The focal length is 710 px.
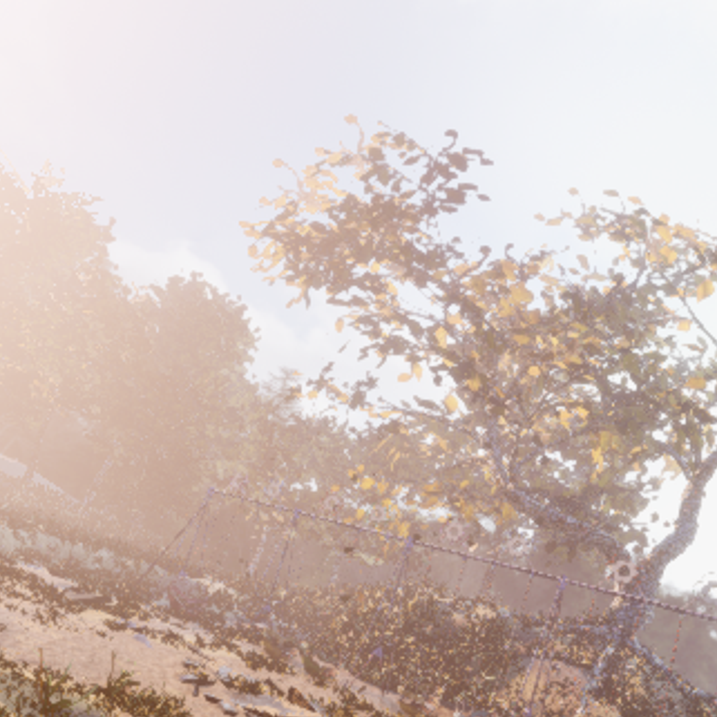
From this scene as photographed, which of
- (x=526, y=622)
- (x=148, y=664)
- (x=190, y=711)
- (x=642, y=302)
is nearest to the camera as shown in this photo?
(x=190, y=711)

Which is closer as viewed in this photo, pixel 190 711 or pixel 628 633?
pixel 190 711

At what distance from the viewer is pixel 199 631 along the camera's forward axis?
27930 millimetres

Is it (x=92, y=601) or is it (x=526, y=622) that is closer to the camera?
(x=92, y=601)

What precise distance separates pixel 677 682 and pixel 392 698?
14269 mm

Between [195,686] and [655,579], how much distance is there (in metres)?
28.4

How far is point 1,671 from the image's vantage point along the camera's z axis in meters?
12.0

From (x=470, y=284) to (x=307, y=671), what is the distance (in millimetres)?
19692

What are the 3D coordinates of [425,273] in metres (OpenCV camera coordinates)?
(3.23, -4.25, 40.15)

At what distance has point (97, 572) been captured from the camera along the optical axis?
35533mm

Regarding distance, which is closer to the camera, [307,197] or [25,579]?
[25,579]

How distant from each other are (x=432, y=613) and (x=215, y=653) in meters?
12.8

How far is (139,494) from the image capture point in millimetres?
57522

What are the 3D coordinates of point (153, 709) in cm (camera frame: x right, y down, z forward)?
(-436, 746, 1389)

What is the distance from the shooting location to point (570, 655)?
33054mm

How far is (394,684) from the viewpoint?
29364 millimetres

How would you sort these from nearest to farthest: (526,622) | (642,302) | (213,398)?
(526,622)
(642,302)
(213,398)

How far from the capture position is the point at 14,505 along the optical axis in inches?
2092

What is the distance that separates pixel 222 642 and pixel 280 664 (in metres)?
2.54

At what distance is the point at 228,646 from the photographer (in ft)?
84.7

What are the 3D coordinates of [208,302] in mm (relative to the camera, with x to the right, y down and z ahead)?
(-16391, -5686, 76349)

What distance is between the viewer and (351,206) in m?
35.2

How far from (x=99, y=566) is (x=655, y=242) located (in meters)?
33.9
